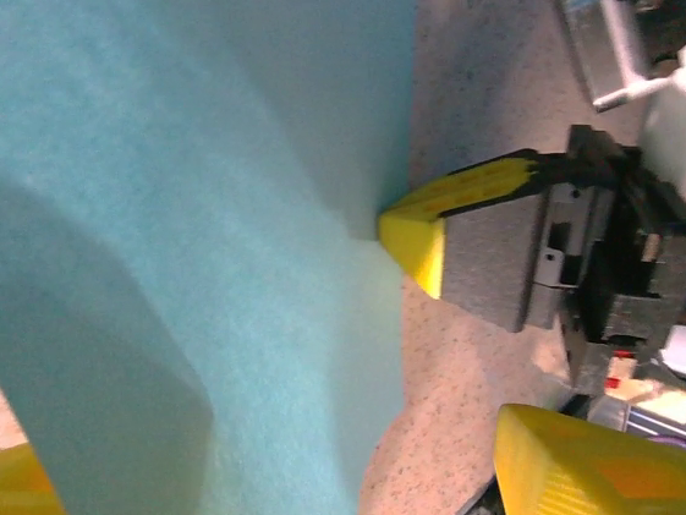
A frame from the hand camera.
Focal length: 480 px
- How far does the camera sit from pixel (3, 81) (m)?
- 0.105 metres
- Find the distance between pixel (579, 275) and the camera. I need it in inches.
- 6.7 inches
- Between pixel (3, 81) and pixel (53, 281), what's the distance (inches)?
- 1.9 inches
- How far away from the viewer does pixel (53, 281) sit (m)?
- 0.122 metres
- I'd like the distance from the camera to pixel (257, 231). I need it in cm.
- 16.3 centimetres
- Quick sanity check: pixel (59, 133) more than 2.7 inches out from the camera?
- yep
